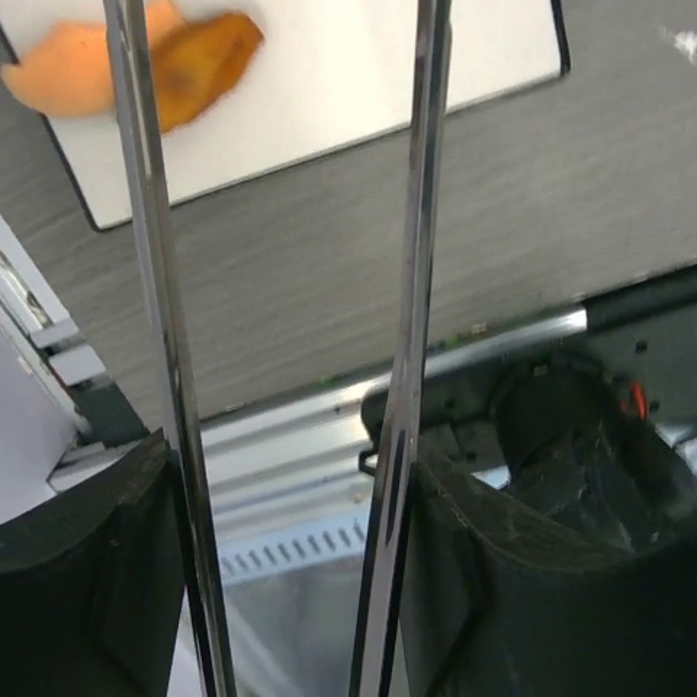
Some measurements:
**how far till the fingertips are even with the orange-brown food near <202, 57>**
17 cm

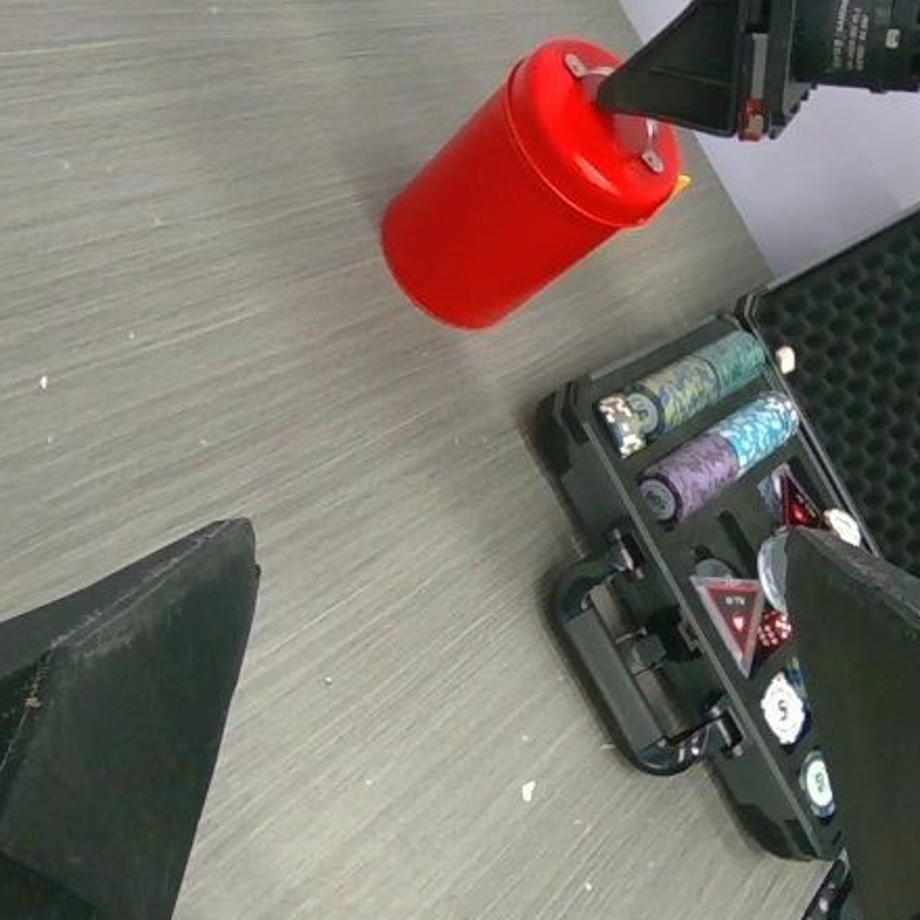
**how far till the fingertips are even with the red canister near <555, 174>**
32 cm

